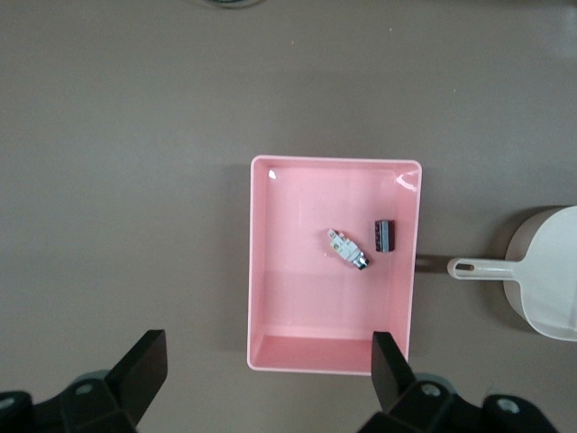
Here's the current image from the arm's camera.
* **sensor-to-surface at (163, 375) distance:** 0.147 m
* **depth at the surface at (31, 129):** 0.602 m
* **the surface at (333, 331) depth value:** 0.623 m
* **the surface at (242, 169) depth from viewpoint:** 0.599 m
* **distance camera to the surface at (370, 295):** 0.615 m
